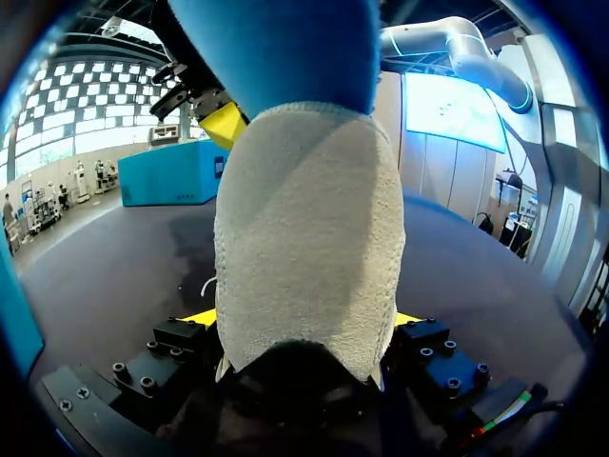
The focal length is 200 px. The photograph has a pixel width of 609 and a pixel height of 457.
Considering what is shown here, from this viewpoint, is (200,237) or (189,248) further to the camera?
(200,237)

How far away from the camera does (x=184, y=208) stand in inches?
14.81

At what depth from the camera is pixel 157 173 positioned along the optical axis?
369 mm

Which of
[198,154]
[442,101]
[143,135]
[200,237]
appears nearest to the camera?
[200,237]

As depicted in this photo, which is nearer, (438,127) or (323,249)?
(323,249)

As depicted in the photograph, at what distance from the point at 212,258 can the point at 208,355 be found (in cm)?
15.8

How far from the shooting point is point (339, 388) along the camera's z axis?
0.044 m

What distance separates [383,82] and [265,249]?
2443 millimetres

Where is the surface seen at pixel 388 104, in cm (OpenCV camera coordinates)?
(93.1, -139.8, 171.0)

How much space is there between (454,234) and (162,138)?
398.7cm

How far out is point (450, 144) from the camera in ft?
5.651

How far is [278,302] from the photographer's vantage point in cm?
5.5

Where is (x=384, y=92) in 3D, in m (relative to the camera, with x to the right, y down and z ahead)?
(0.894, -1.529, 1.665)

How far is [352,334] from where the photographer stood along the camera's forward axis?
0.055 m

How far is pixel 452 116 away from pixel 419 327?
2.074m

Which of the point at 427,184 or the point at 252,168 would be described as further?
the point at 427,184

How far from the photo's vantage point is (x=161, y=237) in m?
0.247

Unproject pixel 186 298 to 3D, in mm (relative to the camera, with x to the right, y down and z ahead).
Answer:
(-99, 56, 146)

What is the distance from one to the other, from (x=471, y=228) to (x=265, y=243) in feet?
1.590

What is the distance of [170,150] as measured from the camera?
0.347m

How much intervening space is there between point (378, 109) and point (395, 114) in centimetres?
19.8

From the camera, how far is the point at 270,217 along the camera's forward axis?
54 millimetres

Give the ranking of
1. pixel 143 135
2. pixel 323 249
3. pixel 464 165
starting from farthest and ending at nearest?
pixel 143 135 → pixel 464 165 → pixel 323 249
